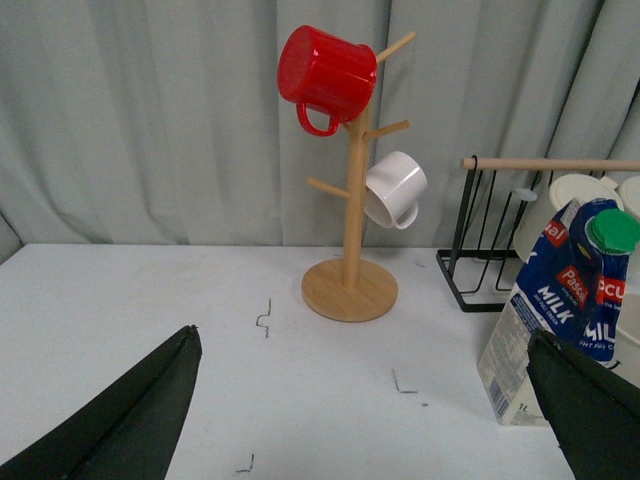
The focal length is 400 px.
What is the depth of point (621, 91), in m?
0.473
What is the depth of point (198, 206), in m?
0.571
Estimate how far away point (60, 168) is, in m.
0.540
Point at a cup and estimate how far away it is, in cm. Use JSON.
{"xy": [396, 180], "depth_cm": 46.0}
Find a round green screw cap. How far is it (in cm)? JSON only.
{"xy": [614, 230], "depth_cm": 27.2}
